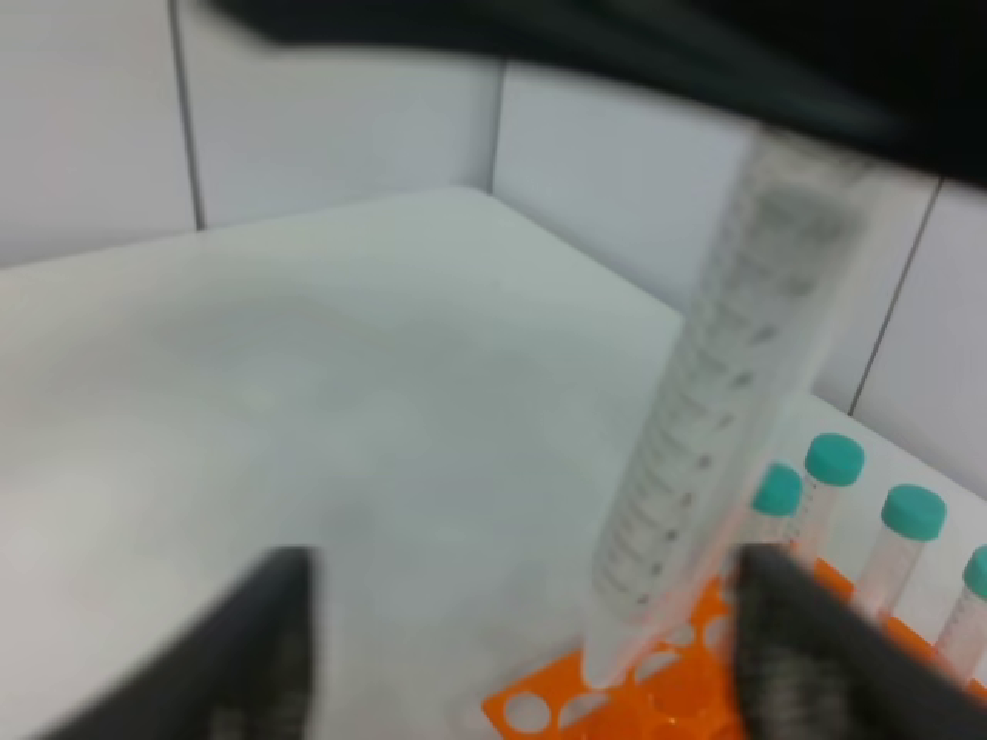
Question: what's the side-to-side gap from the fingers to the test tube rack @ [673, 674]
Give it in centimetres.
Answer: Something like 7.4 centimetres right.

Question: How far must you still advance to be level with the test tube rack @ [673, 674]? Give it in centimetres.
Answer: Around 19.9 centimetres forward.

